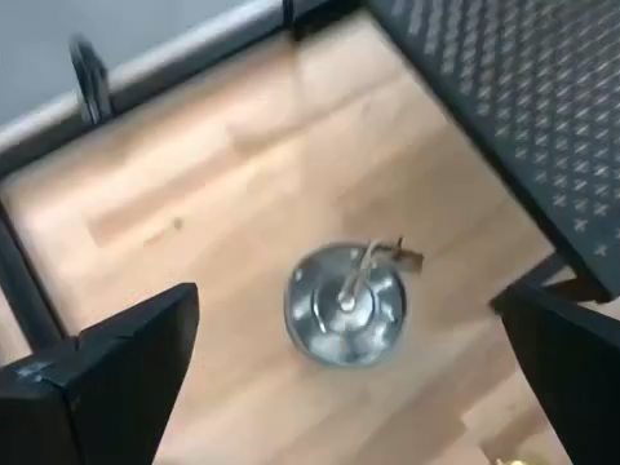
1. The silvery round cup holder located at (345,305) less wide than 20 cm? True or false?
true
2. Give me the depth of the silvery round cup holder located at (345,305).
about 31 cm
